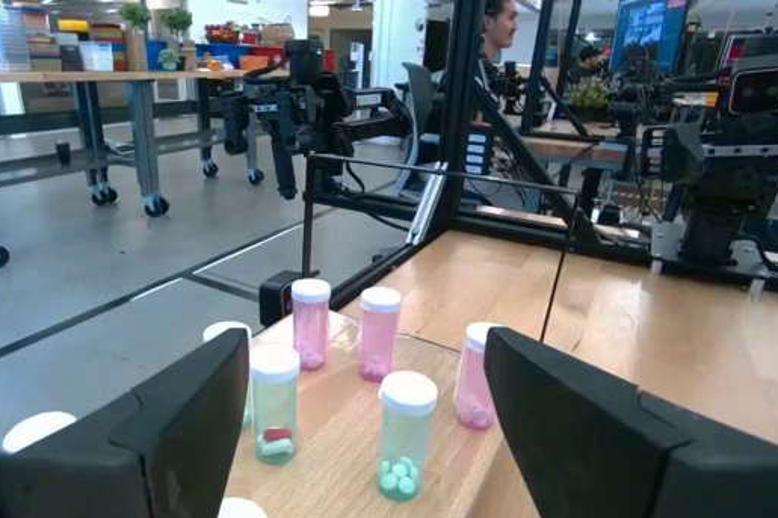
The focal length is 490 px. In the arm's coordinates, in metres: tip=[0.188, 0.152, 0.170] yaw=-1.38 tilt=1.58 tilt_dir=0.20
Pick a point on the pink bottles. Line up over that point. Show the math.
Pink bottles: pixel (376, 333)
Spot straight below the gripper: below the picture
Gap right in the picture ≈ 0.021 m
Gap up in the picture ≈ 0.200 m
Picture right, in the arm's axes = (cos(yaw), sin(yaw)) = (cos(-1.38), sin(-1.38)) = (0.190, -0.982)
Picture up, in the arm's axes = (-sin(yaw), cos(yaw)) = (0.982, 0.190)
Move = gap right × picture right + gap up × picture up = 0.021 × (0.190, -0.982) + 0.200 × (0.982, 0.190) = (0.200, 0.017) m
Goal = tip + move = (0.188, 0.152) + (0.200, 0.017) = (0.388, 0.169) m
Distance to move = √(0.200² + 0.017²) = 0.201 m
Lined up before the move (within 0.02 m)? 0.201 ≥ 0.02, so no
